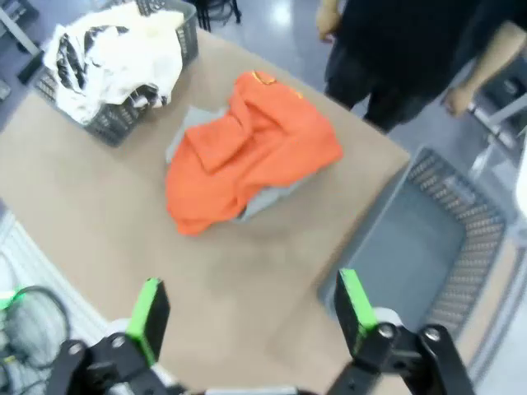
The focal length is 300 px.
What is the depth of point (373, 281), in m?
0.486
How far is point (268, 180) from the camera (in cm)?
43.1
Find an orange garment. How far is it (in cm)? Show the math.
Pixel: (248, 157)
Endpoints: (166, 196), (310, 103)
Apparent size = √((310 - 166)² + (196 - 103)²) = 171 px
Actual size ≈ 28.2 cm
Distance from the camera = focal length × actual size / apparent size = 300 × 28.2 / 171 = 49.5 cm
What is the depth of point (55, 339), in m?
0.581
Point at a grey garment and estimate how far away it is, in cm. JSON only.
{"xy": [276, 197], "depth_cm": 48.4}
